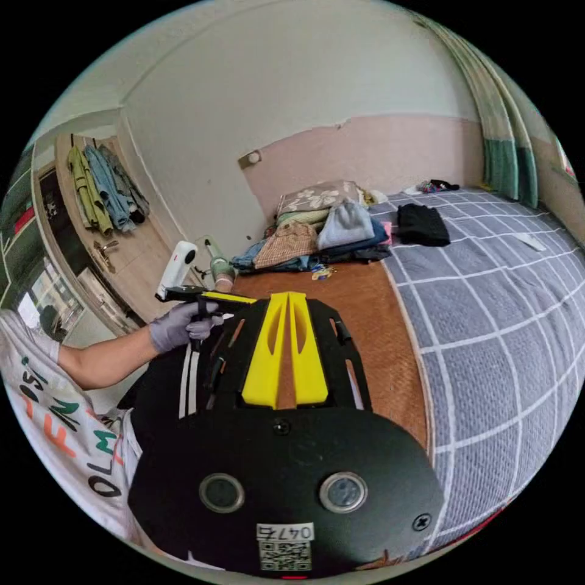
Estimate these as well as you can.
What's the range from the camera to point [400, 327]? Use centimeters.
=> 32.1 cm.
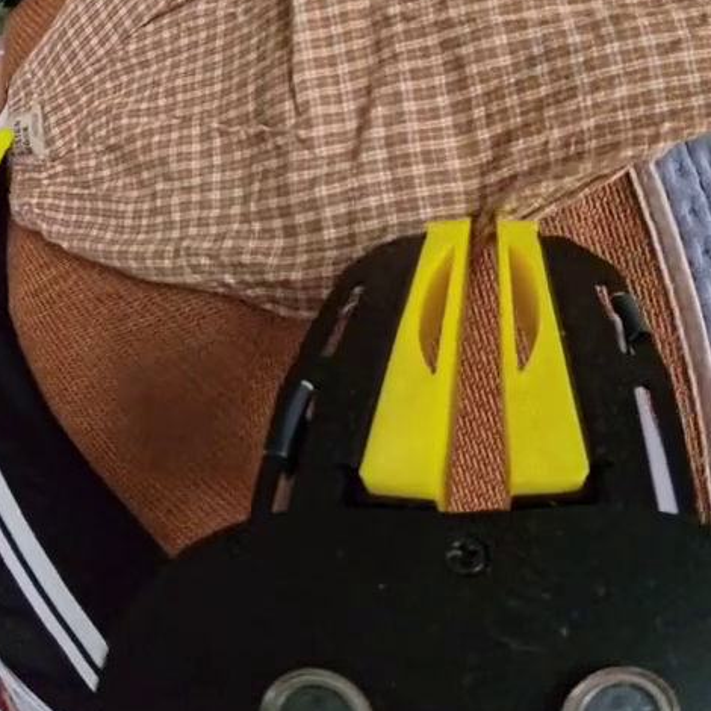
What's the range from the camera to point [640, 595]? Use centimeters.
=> 4.3 cm.
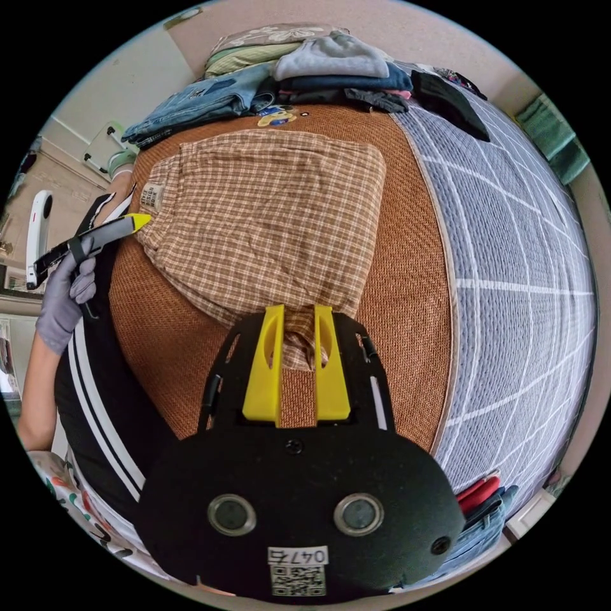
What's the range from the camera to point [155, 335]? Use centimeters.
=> 19.9 cm.
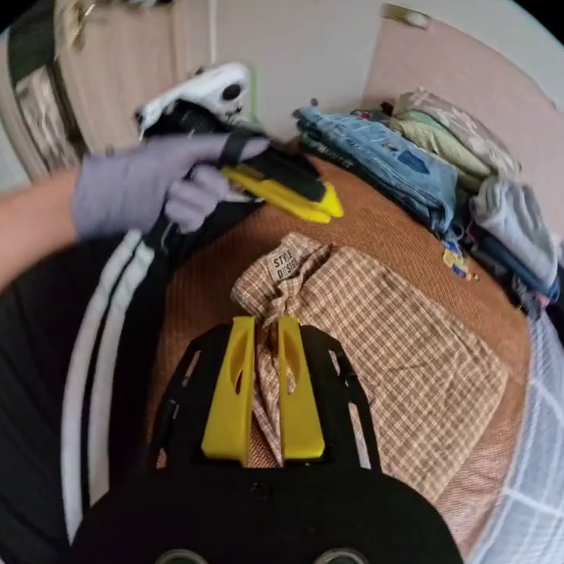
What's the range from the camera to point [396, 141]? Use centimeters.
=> 47.0 cm.
